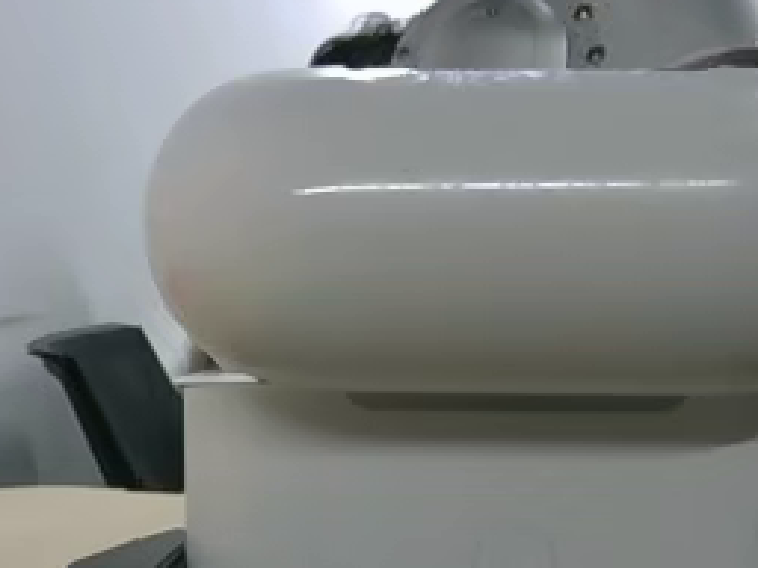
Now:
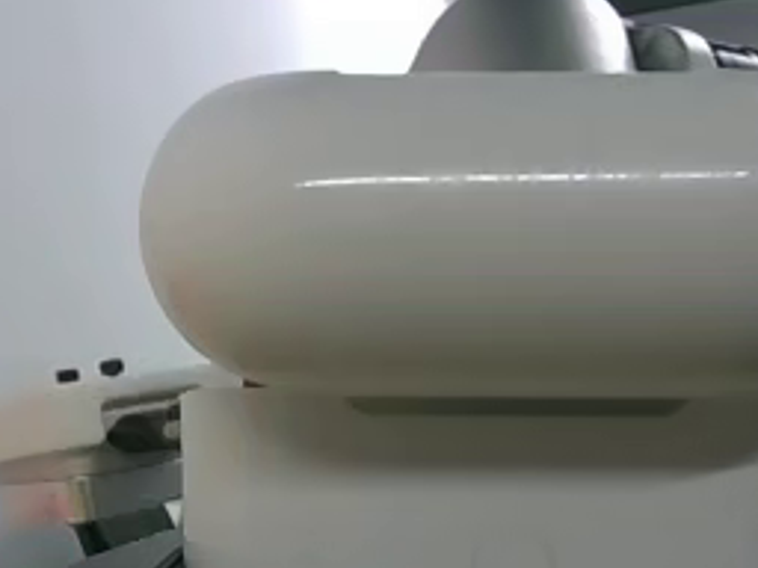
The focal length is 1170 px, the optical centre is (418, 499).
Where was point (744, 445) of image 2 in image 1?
on the gripper
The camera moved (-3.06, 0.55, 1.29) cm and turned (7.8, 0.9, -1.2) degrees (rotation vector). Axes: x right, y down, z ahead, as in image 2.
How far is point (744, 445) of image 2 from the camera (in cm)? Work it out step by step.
In image 1: it moves with the camera, so can't triangulate
Estimated depth: about 8.2 cm
